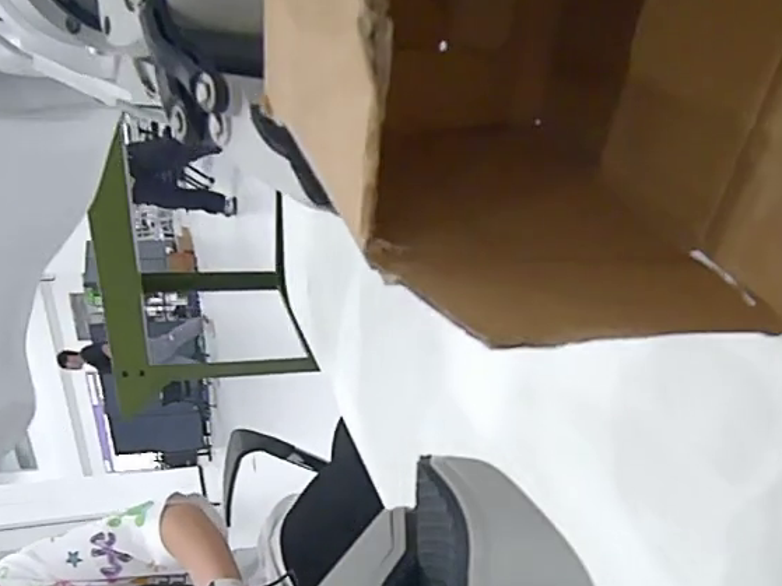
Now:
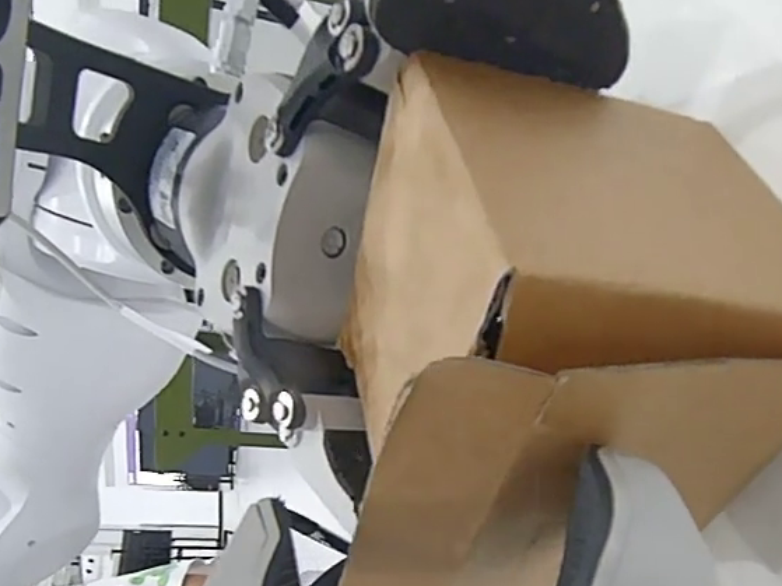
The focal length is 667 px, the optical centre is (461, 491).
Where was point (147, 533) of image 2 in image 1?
hidden
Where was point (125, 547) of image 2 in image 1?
hidden
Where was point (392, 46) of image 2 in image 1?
out of view
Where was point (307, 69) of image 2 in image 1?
out of view
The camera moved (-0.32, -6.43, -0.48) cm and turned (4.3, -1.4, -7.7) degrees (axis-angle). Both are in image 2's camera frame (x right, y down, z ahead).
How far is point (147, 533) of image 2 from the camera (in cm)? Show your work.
Match in image 1: hidden, so can't triangulate
Depth by eye: about 410.3 cm
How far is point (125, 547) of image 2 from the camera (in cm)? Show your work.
Match in image 1: hidden, so can't triangulate
Depth by eye: about 402.1 cm
